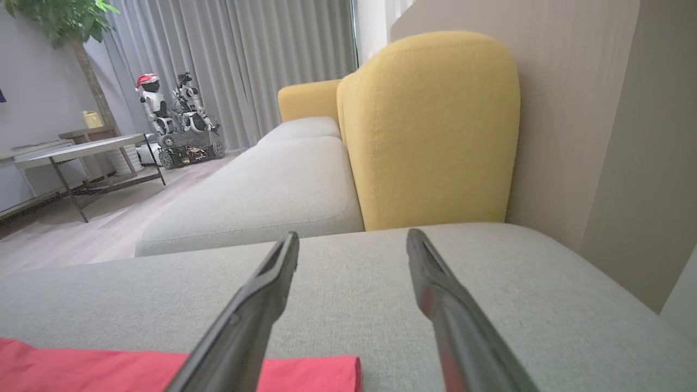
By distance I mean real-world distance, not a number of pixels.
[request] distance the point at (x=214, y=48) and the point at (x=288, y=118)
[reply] That's roughly 1.461m.
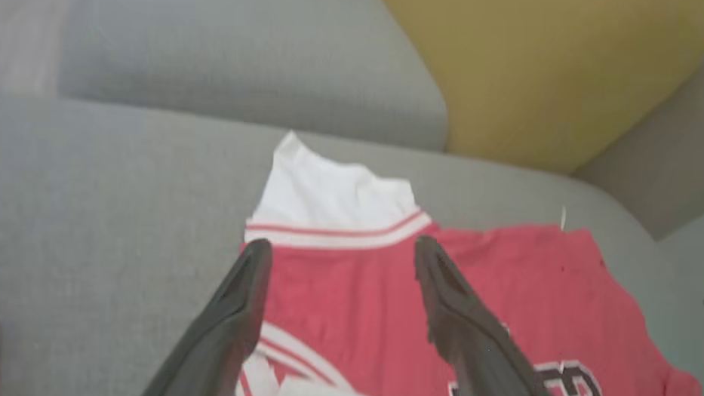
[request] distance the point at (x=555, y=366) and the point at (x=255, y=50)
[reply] That's roughly 0.463m.
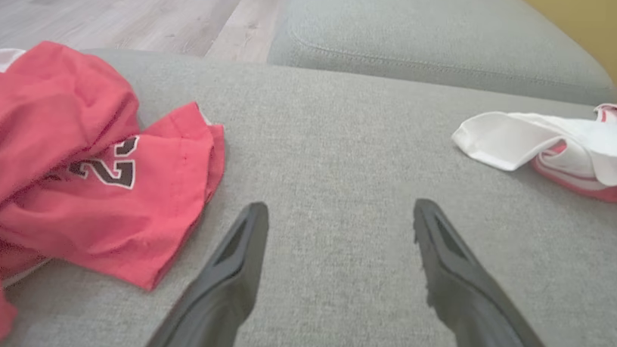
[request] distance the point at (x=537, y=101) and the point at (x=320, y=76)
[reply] That's roughly 0.226m.
